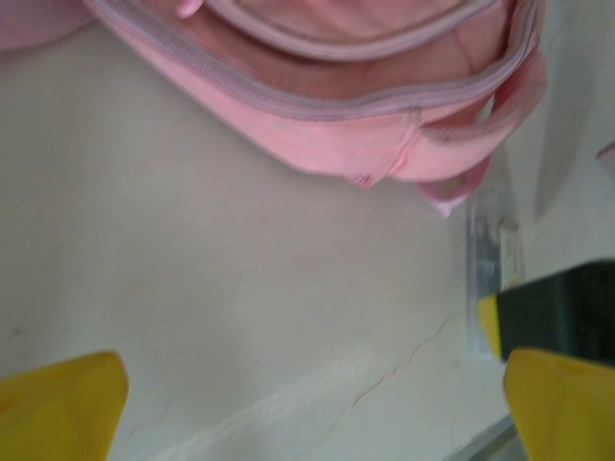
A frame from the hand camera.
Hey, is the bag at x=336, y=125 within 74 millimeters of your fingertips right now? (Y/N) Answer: N.
